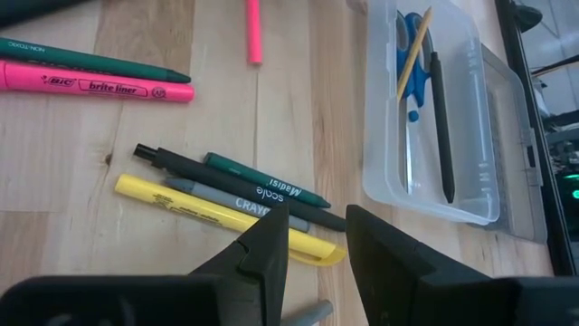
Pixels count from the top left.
Query: how much do we translate the arm in the plane perpendicular to the gripper's axis to target the green pen at pixel column 90, row 62
In mm, please.
Result: Correction is 103 mm left and 53 mm up.
Query: Please report the distance between the fingertips and the pink highlighter at pixel column 95, row 86. In mm, please.
Result: I'd put it at 116 mm.
Query: Is the yellow highlighter at pixel column 208, row 215 on the left or right of the gripper as seen in the photo?
Result: Left for the yellow highlighter at pixel column 208, row 215.
Query: What's the distance from the claw tips to the blue-handled scissors at pixel column 416, row 69? In mm, please.
Result: My estimate: 224 mm.
